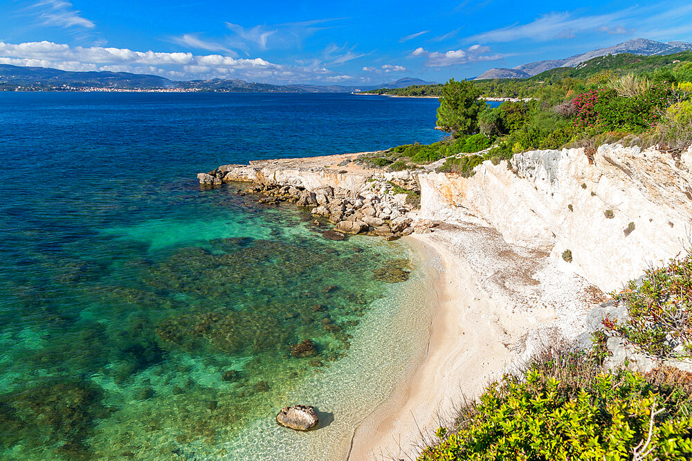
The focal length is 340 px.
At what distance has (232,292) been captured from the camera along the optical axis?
19922 mm

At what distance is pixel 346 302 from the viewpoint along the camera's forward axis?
19188mm

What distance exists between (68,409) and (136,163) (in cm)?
4602

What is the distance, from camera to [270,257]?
80.2ft

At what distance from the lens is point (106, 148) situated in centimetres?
5831

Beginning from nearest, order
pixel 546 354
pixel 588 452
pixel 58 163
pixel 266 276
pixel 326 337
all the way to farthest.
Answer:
pixel 588 452
pixel 546 354
pixel 326 337
pixel 266 276
pixel 58 163

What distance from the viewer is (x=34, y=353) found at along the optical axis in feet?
48.8

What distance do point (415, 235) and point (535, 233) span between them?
338 inches

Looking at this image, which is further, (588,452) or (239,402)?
(239,402)

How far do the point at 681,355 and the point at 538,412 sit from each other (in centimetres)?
483

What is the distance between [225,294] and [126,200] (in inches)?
936

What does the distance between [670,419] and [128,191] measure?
45.2 meters

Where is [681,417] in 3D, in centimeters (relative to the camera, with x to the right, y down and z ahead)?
(629, 350, 636)

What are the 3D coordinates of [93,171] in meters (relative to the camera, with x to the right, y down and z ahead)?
(-33.57, -7.92, 45.16)

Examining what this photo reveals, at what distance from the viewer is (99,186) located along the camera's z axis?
39.1 metres

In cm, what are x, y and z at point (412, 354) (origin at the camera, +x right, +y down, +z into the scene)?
(300, 560, 1525)

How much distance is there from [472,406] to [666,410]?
4533 mm

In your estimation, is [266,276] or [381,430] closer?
[381,430]

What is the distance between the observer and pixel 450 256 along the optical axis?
924 inches

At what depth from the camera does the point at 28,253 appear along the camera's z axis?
23.1 meters

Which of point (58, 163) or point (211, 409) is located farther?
point (58, 163)

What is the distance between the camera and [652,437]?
5613 mm

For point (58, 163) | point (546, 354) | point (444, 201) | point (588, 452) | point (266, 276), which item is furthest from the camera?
point (58, 163)
